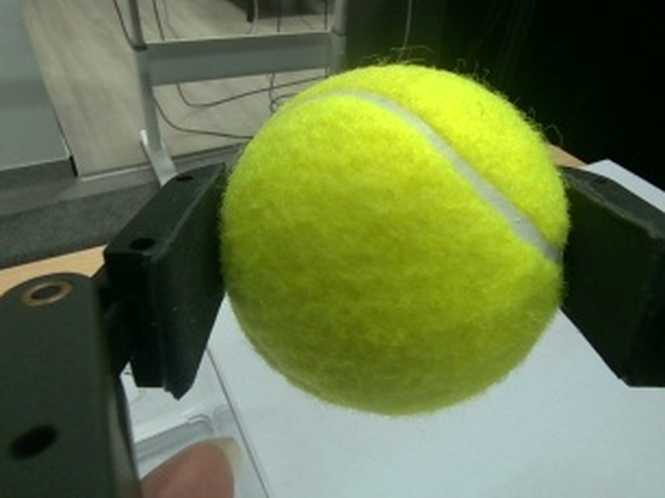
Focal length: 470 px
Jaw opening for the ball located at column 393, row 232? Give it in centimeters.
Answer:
6.8 cm
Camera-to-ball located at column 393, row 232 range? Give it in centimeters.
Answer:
7.8 cm
